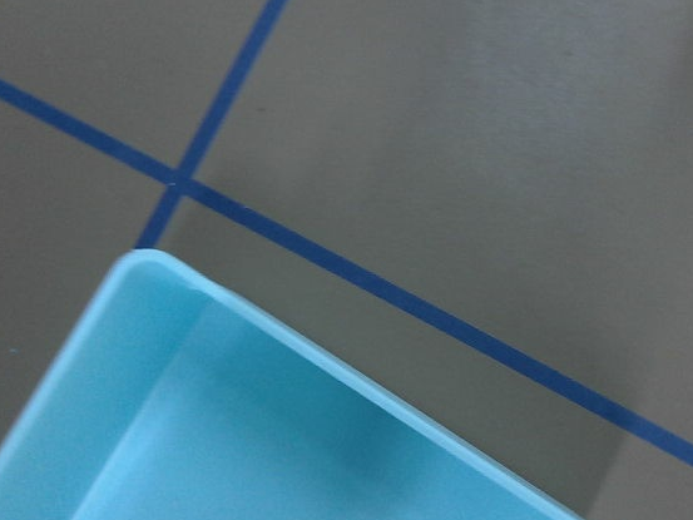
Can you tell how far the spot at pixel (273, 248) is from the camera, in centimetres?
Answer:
Around 30.9 centimetres.
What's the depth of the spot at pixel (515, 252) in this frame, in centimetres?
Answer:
The spot at pixel (515, 252) sits about 30.5 centimetres away.
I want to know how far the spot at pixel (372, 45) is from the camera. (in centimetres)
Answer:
Close to 31.8 centimetres.
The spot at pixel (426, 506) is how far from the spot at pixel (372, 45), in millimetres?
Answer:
I'd say 247 millimetres.
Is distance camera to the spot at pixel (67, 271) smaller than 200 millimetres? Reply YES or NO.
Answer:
NO
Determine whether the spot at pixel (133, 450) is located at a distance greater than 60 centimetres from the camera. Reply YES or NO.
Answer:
NO
